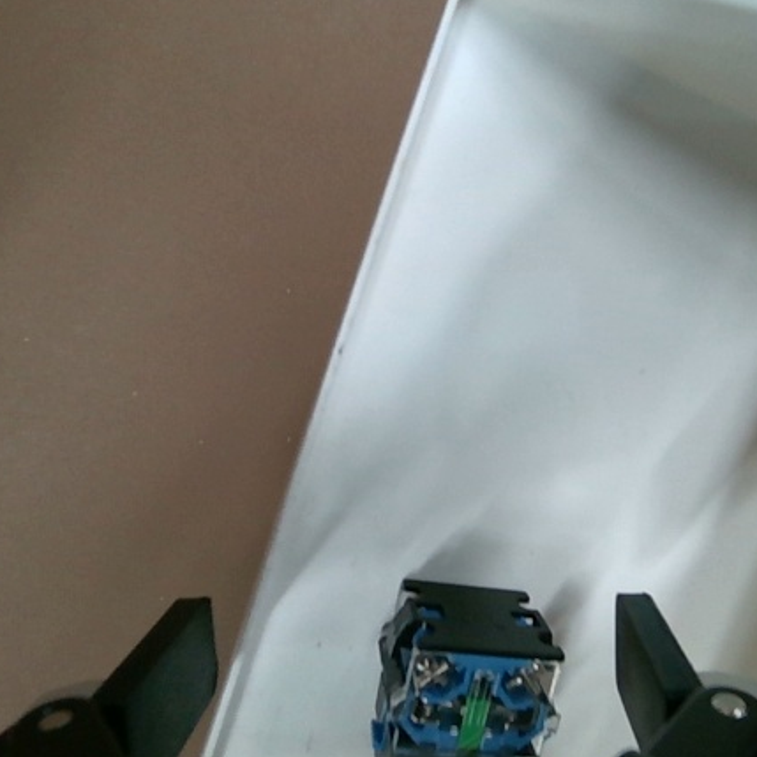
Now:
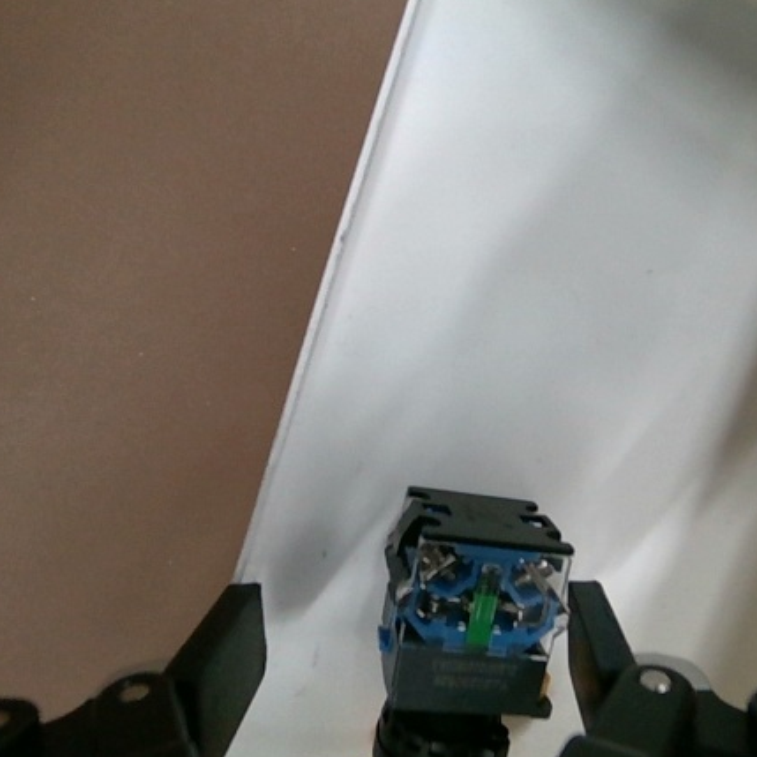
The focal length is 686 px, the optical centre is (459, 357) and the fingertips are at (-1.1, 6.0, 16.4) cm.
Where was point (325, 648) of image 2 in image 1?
[319, 735]
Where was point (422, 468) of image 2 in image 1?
[418, 555]
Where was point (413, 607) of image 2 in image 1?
[407, 714]
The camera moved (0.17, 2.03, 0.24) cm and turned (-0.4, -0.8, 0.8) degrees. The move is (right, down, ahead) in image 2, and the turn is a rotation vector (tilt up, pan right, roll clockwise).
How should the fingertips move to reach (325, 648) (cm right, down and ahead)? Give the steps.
Same point in image 1: (319, 735)
Lens distortion: small
Corrected for the turn = (319, 735) rotated by (0.4, 0.8, -0.8) degrees = (335, 730)
Parallax in y = 730 − 648 = 82 px
Pixels from centre = 730 − 357 = 373 px
Depth = (focal length × move down − pixels from centre × move ahead) ÷ parallax = (686 × 2.03 − 373 × 0.24) ÷ 82 = (1392.58 − 89.52) ÷ 82 = 1303.06 ÷ 82 = 15.9 cm
Right of the camera = (x − centre x) × depth ÷ focal length = (325 − 459) × 15.9 ÷ 686 = -3.1 cm
Down from the camera = (y − centre y) × depth ÷ focal length = (648 − 357) × 15.9 ÷ 686 = 6.7 cm
Offset = (right, down, depth) − fingertips = (-3.1, 6.7, 15.9) − (-1.1, 6.0, 16.4) = (-2.0, 0.7, -0.5) cm
Between the fingers? maybe
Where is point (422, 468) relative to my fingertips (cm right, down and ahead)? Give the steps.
Same point in image 1: (418, 555)
Lens distortion: small
Corrected for the turn = (418, 555) rotated by (0.4, 0.8, -0.8) degrees = (430, 550)
Parallax in y = 550 − 468 = 82 px
Pixels from centre = 550 − 357 = 193 px
Depth = (focal length × move down − pixels from centre × move ahead) ÷ parallax = (686 × 2.03 − 193 × 0.24) ÷ 82 = (1392.58 − 46.32) ÷ 82 = 1346.26 ÷ 82 = 16.4 cm
Right of the camera = (x − centre x) × depth ÷ focal length = (422 − 459) × 16.4 ÷ 686 = -0.9 cm
Down from the camera = (y − centre y) × depth ÷ focal length = (468 − 357) × 16.4 ÷ 686 = 2.7 cm
Offset = (right, down, depth) − fingertips = (-0.9, 2.7, 16.4) − (-1.1, 6.0, 16.4) = (0.2, -3.3, 0.0) cm
Between the fingers? no
